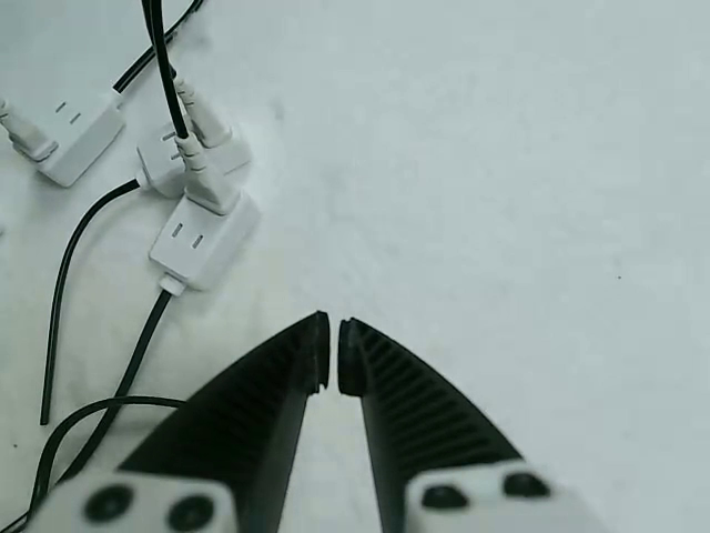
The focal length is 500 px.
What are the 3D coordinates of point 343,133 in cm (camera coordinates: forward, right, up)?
(25.0, -0.3, 6.3)

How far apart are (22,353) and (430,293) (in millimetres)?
199

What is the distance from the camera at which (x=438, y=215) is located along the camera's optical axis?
23.0cm

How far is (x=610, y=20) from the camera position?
0.24 metres

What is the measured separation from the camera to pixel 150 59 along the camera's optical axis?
0.917 ft

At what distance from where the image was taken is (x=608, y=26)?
0.792ft

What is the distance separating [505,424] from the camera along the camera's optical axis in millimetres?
203

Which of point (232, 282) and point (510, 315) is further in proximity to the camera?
point (232, 282)

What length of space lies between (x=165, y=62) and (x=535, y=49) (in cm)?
17.1

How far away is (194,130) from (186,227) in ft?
0.14

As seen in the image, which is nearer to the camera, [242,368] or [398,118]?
[242,368]

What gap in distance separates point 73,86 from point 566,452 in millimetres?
285

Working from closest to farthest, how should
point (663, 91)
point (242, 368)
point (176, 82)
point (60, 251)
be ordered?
point (242, 368) → point (176, 82) → point (663, 91) → point (60, 251)

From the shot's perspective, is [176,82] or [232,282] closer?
[176,82]

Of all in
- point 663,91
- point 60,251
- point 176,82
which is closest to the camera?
point 176,82

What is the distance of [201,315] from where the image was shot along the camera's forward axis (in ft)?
0.78

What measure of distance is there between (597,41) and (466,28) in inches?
2.44

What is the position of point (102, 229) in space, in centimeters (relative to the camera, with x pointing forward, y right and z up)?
(25.7, -12.5, 1.6)

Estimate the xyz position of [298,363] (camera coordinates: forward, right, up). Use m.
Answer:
(0.115, -0.011, -0.023)

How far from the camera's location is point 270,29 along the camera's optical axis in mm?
275

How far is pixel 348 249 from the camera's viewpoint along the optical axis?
23.3 centimetres

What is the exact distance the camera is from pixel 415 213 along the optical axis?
232 millimetres

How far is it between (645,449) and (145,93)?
28.9 cm
